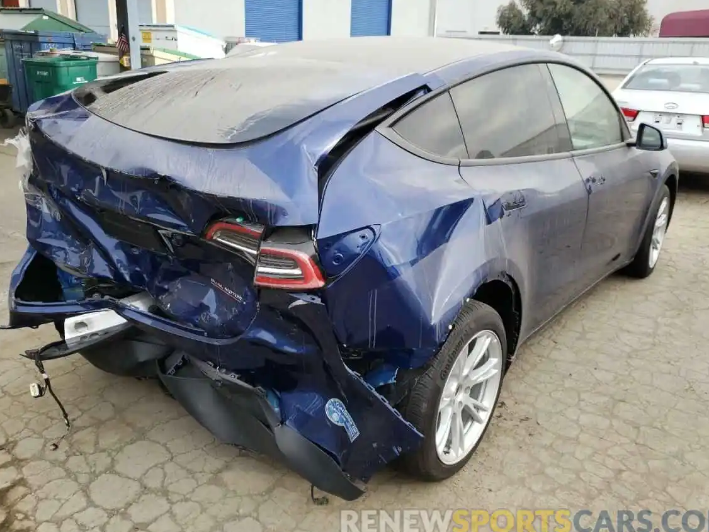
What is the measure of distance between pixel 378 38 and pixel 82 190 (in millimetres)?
1760

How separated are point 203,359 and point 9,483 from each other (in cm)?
106

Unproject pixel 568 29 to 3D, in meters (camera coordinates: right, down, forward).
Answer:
(12.50, -13.84, 36.96)

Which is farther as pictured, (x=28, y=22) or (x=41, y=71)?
(x=28, y=22)

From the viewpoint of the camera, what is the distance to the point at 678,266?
17.5 feet

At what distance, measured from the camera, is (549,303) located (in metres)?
3.30

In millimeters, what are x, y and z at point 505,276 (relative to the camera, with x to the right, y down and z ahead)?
(635, 42, 2668)

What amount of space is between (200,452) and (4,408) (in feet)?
3.42

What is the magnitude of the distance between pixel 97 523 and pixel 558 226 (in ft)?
7.79

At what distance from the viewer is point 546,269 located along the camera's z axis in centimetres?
311

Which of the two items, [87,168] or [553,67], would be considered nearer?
[87,168]

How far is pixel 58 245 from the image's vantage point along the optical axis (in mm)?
2660

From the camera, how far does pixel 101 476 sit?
103 inches

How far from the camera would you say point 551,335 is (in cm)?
400

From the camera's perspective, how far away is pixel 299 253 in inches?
76.4

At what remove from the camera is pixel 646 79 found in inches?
314

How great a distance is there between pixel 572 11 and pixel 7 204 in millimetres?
36457

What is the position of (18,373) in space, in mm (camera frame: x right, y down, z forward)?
(-1761, 564, 3334)

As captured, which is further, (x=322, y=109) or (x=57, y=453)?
(x=57, y=453)

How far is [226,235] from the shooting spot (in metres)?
2.07

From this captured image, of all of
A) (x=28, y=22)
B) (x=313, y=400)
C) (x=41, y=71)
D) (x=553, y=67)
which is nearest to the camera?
(x=313, y=400)

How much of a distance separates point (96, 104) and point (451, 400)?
6.37ft

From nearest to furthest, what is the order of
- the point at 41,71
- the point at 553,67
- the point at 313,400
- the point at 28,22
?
the point at 313,400 → the point at 553,67 → the point at 41,71 → the point at 28,22
